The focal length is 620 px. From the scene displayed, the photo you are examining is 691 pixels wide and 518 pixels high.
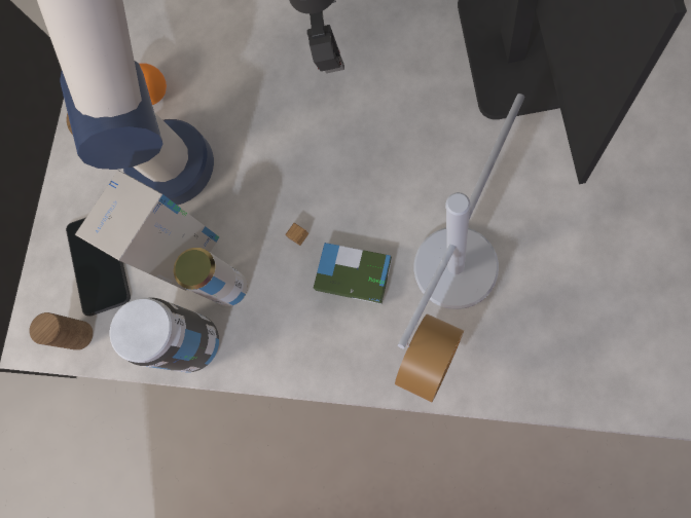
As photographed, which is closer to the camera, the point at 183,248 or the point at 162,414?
the point at 183,248

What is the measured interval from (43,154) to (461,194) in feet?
3.856

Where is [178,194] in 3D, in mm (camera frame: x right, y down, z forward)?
(-240, -93, 917)

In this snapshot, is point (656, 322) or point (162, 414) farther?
point (162, 414)

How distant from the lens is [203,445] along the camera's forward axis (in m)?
1.539

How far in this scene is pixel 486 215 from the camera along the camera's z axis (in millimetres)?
868

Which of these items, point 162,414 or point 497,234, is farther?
point 162,414

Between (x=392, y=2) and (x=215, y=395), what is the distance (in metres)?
1.023

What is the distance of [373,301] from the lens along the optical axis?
855 mm

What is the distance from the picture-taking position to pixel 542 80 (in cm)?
89.2

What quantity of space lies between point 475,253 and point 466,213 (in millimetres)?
264

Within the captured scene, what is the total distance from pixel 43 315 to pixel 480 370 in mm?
582

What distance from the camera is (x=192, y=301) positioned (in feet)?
2.984

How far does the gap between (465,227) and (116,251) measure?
0.400 m

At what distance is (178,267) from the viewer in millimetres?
780

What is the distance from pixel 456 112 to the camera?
2.995 feet

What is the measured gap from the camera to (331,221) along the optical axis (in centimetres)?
90.4

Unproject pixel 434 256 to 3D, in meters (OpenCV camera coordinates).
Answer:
(0.123, -0.004, 0.853)

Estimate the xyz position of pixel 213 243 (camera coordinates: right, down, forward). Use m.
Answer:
(-0.190, -0.023, 0.917)

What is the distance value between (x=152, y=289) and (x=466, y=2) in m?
0.635

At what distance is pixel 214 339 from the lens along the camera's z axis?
2.838ft
